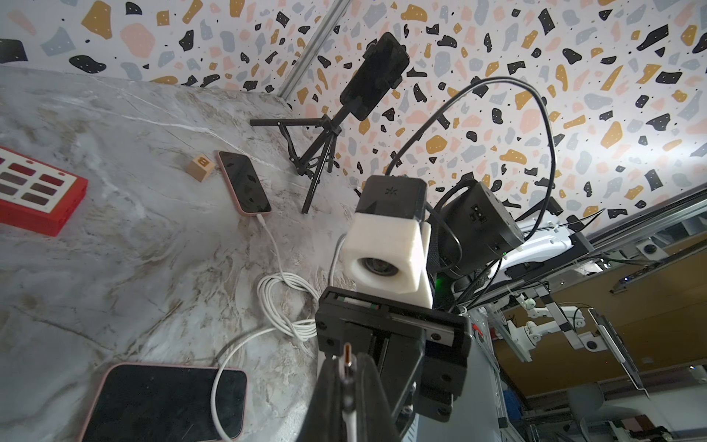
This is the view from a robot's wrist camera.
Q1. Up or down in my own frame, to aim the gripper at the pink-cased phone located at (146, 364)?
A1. down

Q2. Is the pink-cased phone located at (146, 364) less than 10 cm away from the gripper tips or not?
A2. no

